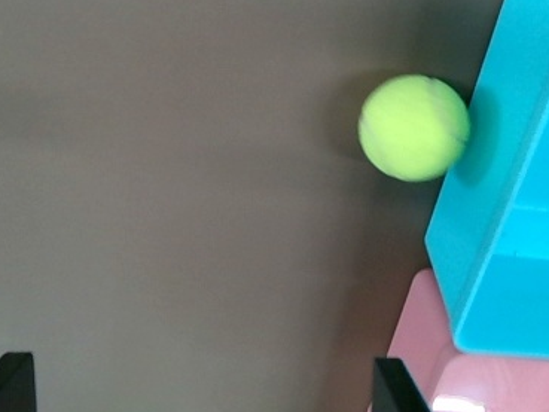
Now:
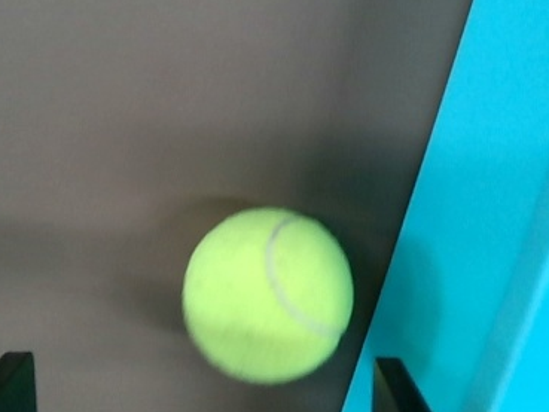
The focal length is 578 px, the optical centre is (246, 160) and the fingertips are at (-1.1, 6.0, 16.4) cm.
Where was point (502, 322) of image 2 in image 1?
[525, 142]
